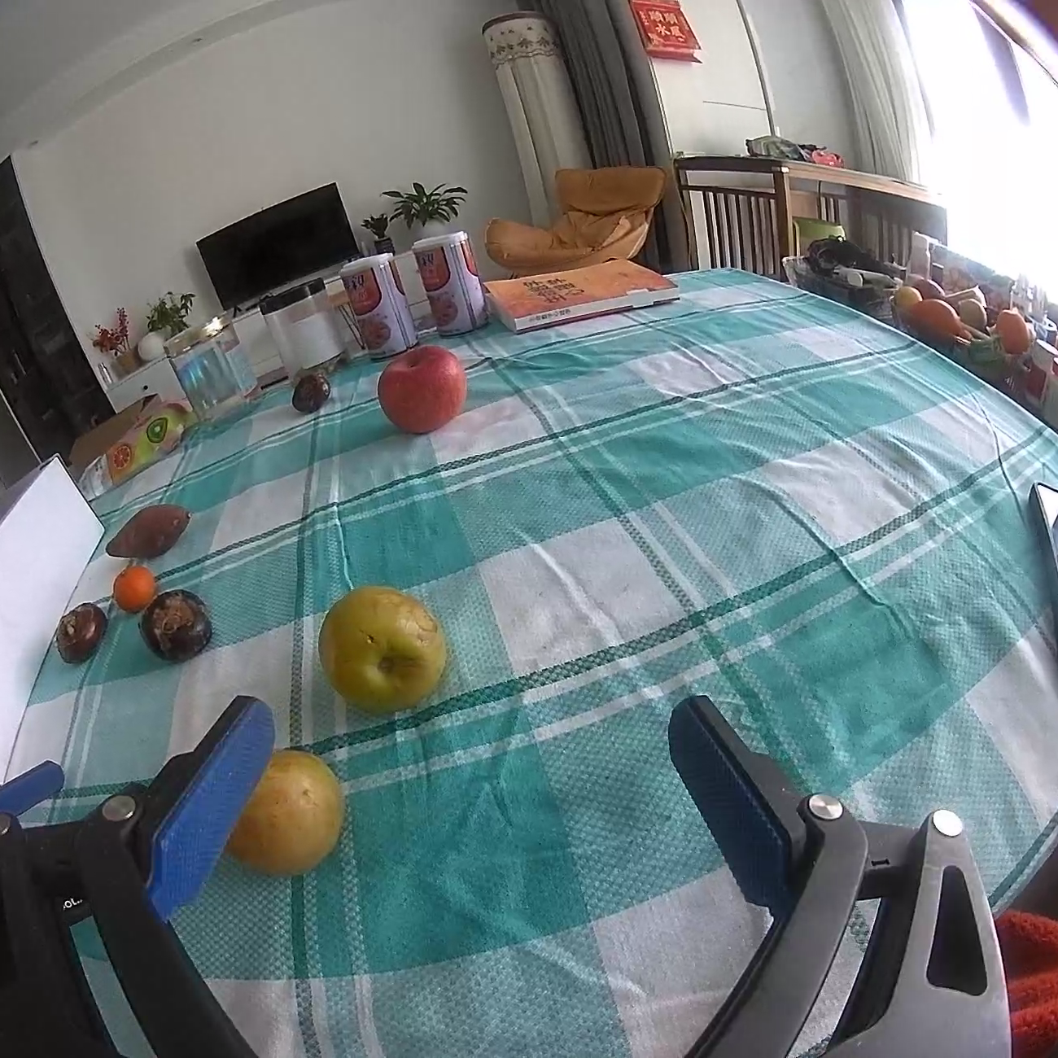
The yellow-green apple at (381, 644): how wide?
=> about 49 millimetres
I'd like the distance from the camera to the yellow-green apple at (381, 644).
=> about 175 millimetres
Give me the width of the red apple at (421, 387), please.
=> about 66 millimetres
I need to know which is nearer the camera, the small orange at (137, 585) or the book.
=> the small orange
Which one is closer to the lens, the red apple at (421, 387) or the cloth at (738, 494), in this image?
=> the cloth
